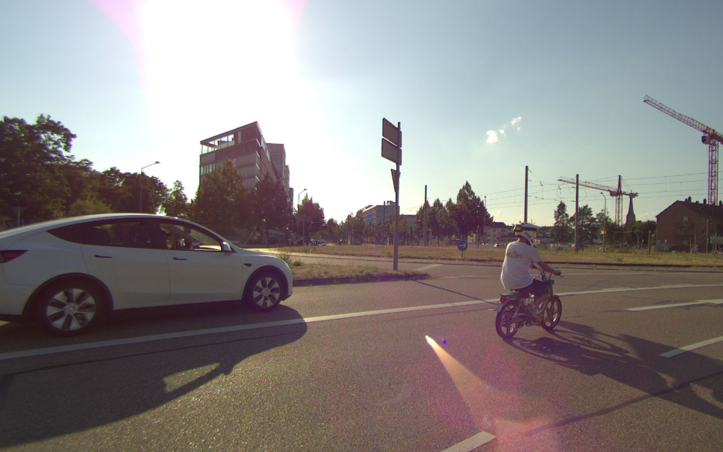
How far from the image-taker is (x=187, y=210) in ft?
188

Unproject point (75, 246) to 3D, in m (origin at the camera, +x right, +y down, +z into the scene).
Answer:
(-3.79, 0.26, 5.52)

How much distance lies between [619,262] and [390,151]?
14460mm

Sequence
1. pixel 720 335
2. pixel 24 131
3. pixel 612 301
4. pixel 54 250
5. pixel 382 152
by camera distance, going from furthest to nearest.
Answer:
pixel 24 131, pixel 382 152, pixel 612 301, pixel 720 335, pixel 54 250

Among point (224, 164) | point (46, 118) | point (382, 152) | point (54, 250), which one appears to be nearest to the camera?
point (54, 250)

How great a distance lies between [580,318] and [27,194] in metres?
64.0

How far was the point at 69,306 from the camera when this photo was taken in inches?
213

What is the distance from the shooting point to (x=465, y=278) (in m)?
13.1

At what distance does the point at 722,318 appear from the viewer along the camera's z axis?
7607 millimetres

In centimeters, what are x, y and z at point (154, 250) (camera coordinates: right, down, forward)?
(-310, 36, 621)

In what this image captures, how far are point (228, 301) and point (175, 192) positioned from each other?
5563 centimetres

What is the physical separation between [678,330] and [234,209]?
6237cm

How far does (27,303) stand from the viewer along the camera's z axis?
16.6 feet

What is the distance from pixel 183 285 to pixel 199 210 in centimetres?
5934

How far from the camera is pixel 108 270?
225 inches

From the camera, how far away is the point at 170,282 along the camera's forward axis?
6.30m

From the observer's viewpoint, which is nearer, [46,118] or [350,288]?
[350,288]

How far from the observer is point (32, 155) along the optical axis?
161 feet

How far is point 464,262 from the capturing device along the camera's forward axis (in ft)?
66.5

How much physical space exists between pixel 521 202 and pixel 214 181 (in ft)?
148

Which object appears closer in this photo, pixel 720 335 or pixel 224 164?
pixel 720 335

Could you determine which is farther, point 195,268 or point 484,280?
point 195,268

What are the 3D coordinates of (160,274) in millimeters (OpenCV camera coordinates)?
(-3005, 699, 6197)
